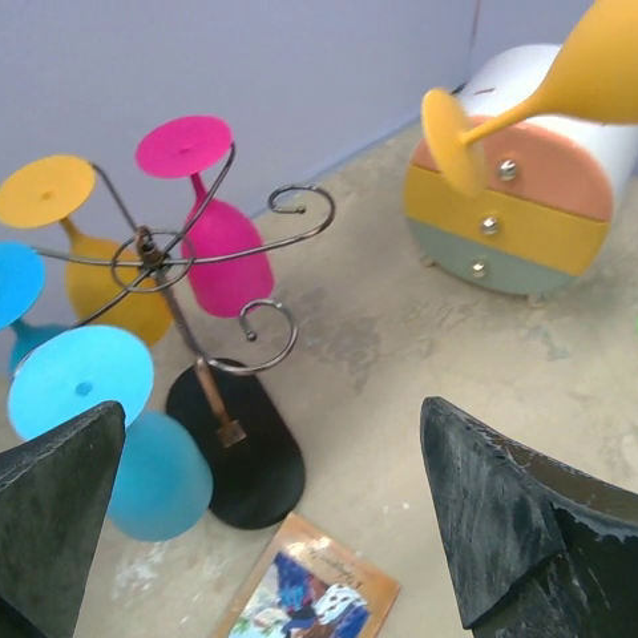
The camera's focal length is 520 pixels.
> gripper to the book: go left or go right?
right
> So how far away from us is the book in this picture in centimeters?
50.6
